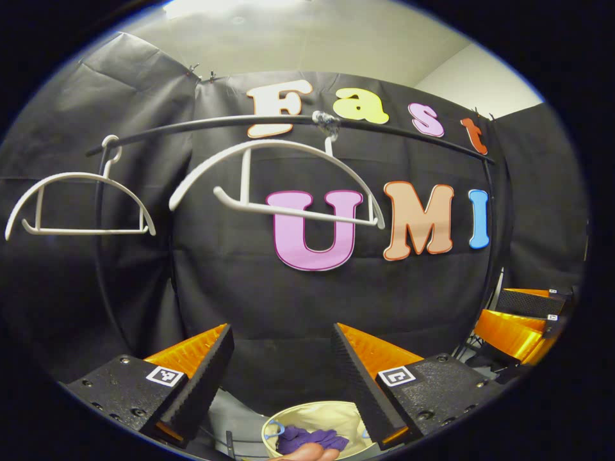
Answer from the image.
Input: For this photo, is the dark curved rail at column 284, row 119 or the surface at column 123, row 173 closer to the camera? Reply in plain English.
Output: The dark curved rail at column 284, row 119 sits closer.
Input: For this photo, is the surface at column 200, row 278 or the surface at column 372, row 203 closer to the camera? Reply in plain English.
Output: The surface at column 372, row 203 sits closer.
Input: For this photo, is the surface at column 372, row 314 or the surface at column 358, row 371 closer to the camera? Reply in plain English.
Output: The surface at column 358, row 371 sits closer.
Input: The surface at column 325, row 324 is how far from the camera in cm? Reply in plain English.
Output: It's about 63 cm away.
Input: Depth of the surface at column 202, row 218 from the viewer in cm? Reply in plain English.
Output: 61 cm or so.
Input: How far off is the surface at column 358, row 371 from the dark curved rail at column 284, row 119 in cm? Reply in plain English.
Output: Roughly 32 cm.
